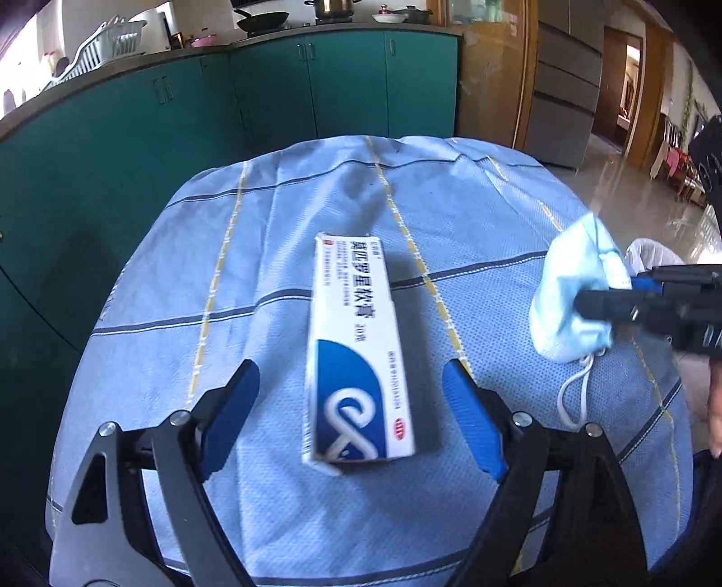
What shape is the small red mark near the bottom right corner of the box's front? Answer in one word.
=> Oval
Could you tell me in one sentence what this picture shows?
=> A gripper's open jaws face a white and blue ointment box on a blue cloth-covered surface in a kitchen, while another gripper at the right holds a crumpled light blue item with a white loop.
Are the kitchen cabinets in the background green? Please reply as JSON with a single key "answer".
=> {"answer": "yes"}
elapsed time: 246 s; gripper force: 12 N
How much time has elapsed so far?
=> 246 s
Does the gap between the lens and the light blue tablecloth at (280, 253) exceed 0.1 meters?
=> Yes.
